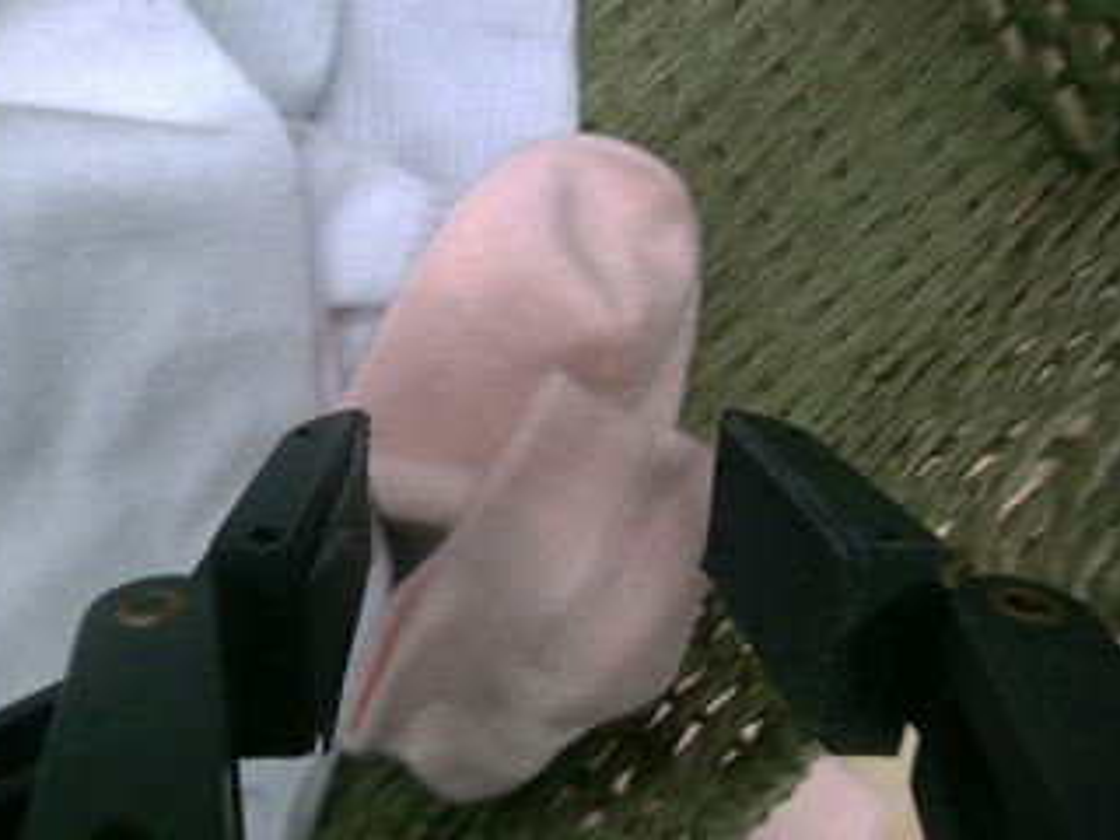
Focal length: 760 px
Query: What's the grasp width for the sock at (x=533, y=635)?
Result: Around 3.5 centimeters, I'd say.
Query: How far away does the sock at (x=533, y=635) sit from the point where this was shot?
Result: Looks like 10.3 centimeters.
